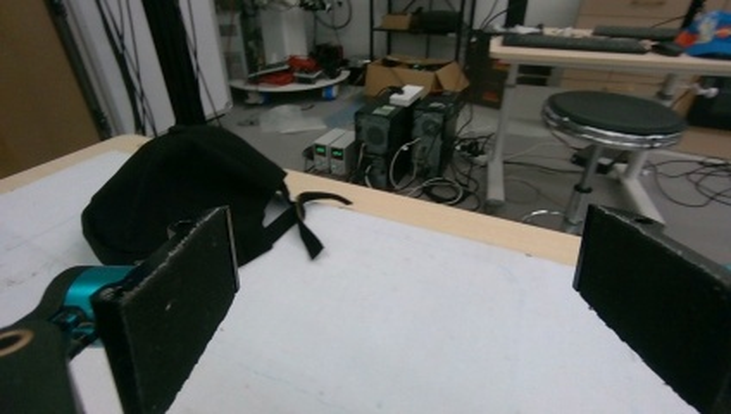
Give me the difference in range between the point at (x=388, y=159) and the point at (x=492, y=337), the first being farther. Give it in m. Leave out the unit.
1.36
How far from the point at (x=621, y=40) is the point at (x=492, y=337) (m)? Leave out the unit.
1.44
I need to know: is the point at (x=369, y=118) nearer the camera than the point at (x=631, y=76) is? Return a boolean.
true
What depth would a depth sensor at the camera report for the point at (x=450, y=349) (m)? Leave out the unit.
0.27
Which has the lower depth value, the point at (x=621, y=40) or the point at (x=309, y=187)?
point at (x=309, y=187)
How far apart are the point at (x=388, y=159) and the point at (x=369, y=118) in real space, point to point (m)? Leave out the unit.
0.20
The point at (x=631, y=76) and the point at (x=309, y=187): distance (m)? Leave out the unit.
2.27
